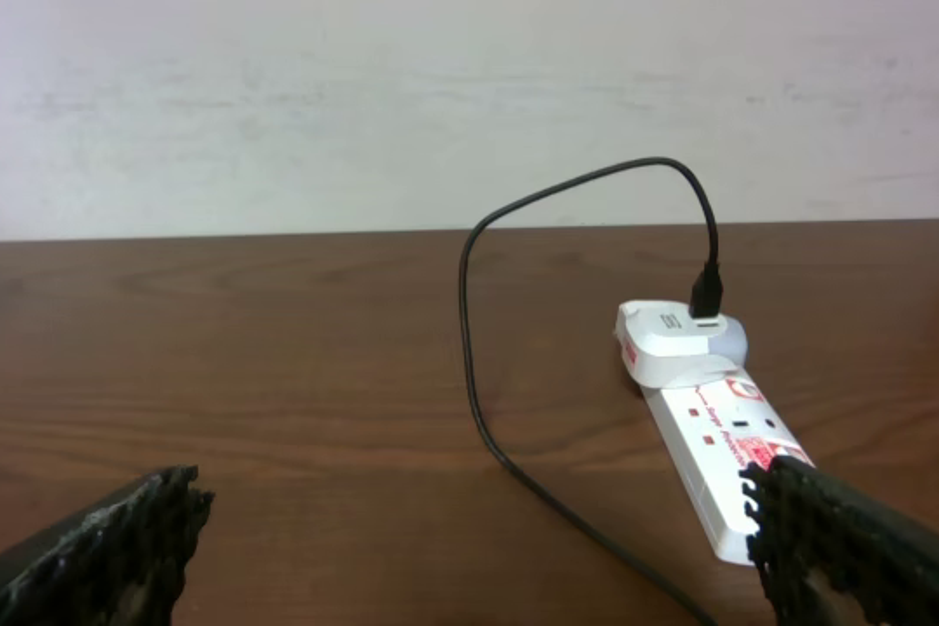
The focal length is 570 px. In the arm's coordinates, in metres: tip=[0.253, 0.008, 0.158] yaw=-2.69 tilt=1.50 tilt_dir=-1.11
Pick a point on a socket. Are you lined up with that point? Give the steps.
Socket: at (712, 426)
Going straight down, the gripper lands: below the image
Error right in the image ≈ 0.125 m
Error up in the image ≈ 0.165 m
Image right, in the arm's axes = (cos(yaw), sin(yaw)) = (cos(-2.69), sin(-2.69)) = (-0.900, -0.436)
Image up, in the arm's axes = (-sin(yaw), cos(yaw)) = (0.436, -0.900)
Move = error right * image right + error up * image up = 0.125 * (-0.900, -0.436) + 0.165 * (0.436, -0.900) = (-0.041, -0.203) m
Goal = tip + move = (0.253, 0.008) + (-0.041, -0.203) = (0.212, -0.195) m
Distance to move = sqrt((-0.041)^2 + (-0.203)^2) = 0.207 m
Lined up (within 0.02 m)? 0.207 >= 0.02, so no
